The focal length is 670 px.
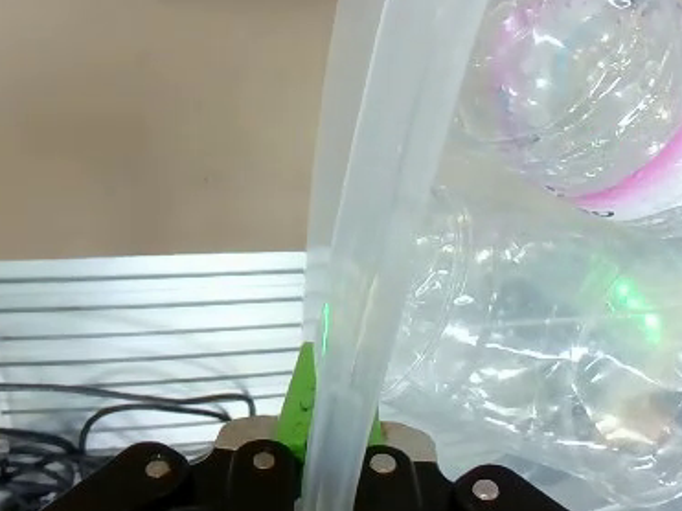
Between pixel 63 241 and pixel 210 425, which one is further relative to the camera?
pixel 210 425

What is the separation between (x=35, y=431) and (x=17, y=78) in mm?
405

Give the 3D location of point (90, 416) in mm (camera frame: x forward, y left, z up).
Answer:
(583, 232, -153)

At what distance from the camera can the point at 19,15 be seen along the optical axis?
265 millimetres

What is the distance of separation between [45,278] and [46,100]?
24.8 centimetres

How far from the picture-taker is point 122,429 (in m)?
0.607

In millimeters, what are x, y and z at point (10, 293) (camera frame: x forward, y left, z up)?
(495, 267, -33)

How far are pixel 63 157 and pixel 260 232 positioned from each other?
0.117 meters

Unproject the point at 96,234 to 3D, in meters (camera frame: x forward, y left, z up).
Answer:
(0.339, 0.130, 0.011)

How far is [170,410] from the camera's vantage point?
2.015 feet

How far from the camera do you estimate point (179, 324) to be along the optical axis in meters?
0.568

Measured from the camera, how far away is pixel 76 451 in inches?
22.97

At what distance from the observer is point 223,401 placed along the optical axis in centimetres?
63.1

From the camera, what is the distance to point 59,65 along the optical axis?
11.18 inches

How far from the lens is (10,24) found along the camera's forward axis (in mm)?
265

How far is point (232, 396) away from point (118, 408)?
111mm

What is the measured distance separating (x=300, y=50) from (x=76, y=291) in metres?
0.307

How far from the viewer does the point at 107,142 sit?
0.313m

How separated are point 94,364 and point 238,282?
0.151 meters
